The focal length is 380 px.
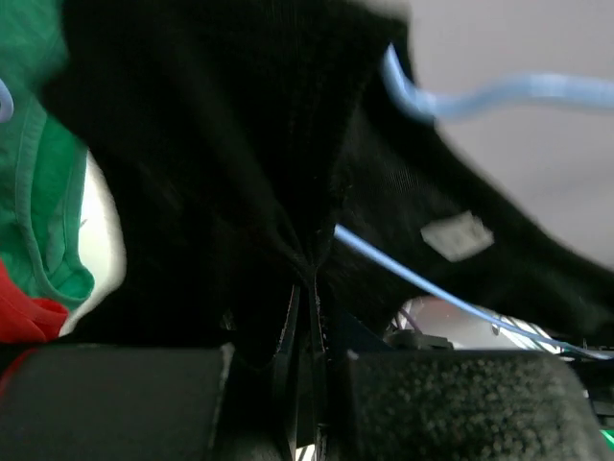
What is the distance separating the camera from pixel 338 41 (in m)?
0.11

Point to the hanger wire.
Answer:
(422, 284)

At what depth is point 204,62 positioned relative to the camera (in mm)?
115

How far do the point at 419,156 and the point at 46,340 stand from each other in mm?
317

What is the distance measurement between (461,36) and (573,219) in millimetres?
336

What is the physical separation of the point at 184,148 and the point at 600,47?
493mm

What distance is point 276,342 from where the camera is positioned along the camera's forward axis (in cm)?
8.2

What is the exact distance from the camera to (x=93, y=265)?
0.41 m

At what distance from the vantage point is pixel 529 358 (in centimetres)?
3.3

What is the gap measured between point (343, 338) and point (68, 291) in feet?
1.11

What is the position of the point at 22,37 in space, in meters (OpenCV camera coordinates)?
(-0.141, -0.097, 0.183)

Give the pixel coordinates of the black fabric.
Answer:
(240, 173)

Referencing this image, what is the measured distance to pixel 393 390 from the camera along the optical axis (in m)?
0.03

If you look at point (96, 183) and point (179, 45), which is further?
point (96, 183)

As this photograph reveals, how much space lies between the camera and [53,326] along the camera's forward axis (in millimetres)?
307

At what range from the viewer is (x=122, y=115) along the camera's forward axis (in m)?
0.12

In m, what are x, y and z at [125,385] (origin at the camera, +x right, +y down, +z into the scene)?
(-0.016, 0.013, 0.032)

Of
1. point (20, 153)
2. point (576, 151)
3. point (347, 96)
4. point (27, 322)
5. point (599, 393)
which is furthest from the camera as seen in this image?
point (576, 151)

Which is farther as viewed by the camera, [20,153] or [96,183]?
[96,183]
